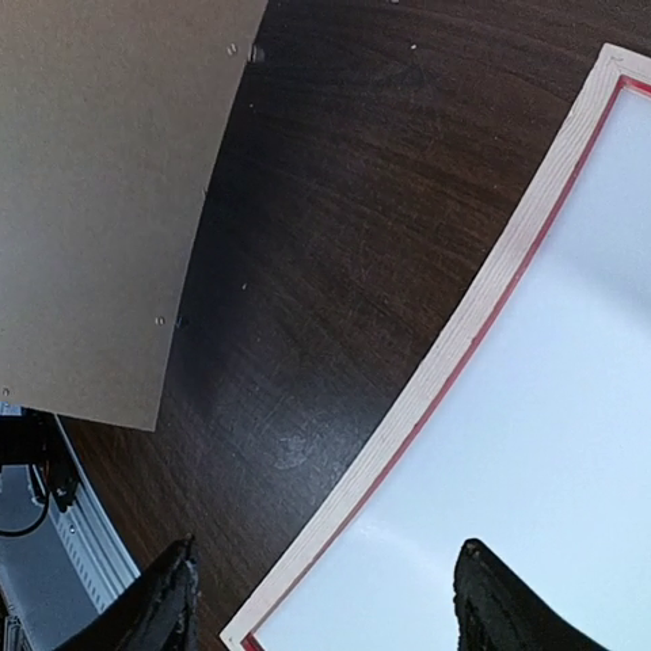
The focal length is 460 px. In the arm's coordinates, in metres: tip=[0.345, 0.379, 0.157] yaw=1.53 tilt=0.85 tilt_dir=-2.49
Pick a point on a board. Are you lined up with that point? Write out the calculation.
Board: at (566, 427)
Going straight down, the gripper lands at: (495, 481)
Offset right in the image ≈ 0.034 m
Offset up in the image ≈ 0.023 m
Image right, in the arm's axes = (cos(yaw), sin(yaw)) = (cos(1.53), sin(1.53)) = (0.041, 0.999)
Image up, in the arm's axes = (-sin(yaw), cos(yaw)) = (-0.999, 0.041)
Move = offset right * image right + offset up * image up = 0.034 * (0.041, 0.999) + 0.023 * (-0.999, 0.041) = (-0.022, 0.035) m
Target = tip + move = (0.345, 0.379) + (-0.022, 0.035) = (0.323, 0.414) m
Length of the move = sqrt((-0.022)^2 + 0.035^2) = 0.041 m
Lined up (within 0.02 m)? 0.041 >= 0.02, so no
